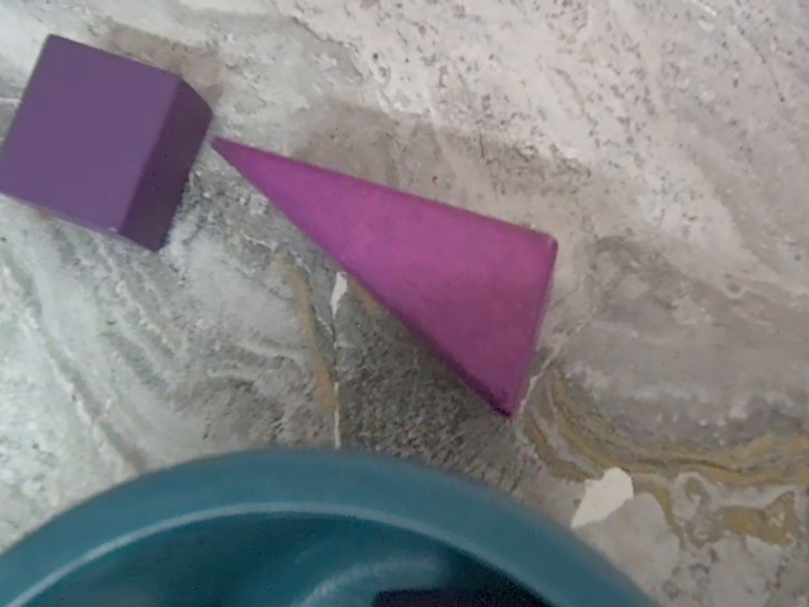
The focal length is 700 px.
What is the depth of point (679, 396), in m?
0.128
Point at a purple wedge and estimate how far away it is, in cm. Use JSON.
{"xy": [432, 262], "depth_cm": 12.2}
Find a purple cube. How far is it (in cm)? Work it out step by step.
Location: (102, 142)
Edge pixels: (73, 222), (134, 61)
Apparent span = sqrt((134 - 73)^2 + (222 - 61)^2) = 172 px
Actual span: about 3.1 cm
Distance = focal length * actual span / apparent span = 700 * 3.1 / 172 = 12.6 cm
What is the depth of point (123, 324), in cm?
14.0
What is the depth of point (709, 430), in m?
0.127
